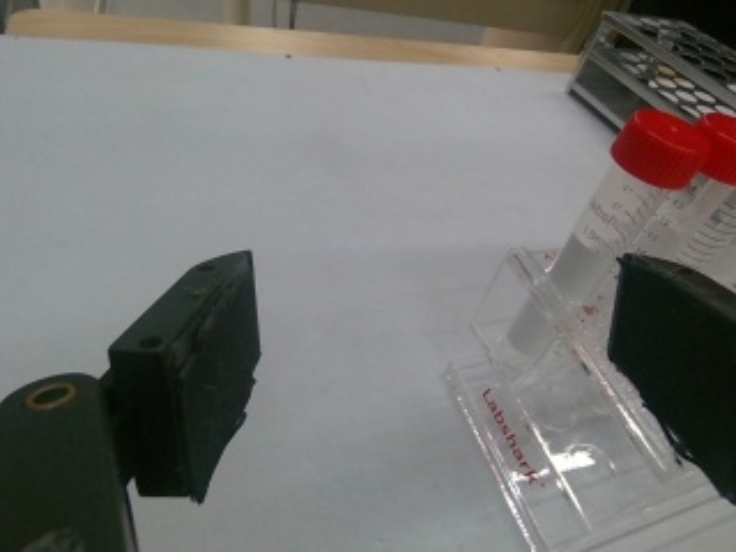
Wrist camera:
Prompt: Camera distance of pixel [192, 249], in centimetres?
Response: 23.4 centimetres

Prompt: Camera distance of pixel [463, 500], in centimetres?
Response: 17.7 centimetres

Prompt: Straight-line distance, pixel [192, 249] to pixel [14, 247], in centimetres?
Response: 7.0 centimetres

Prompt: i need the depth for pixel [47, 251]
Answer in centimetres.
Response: 21.6 centimetres

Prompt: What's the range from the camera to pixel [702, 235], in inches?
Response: 6.1 inches

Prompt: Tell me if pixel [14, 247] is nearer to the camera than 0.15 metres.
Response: no

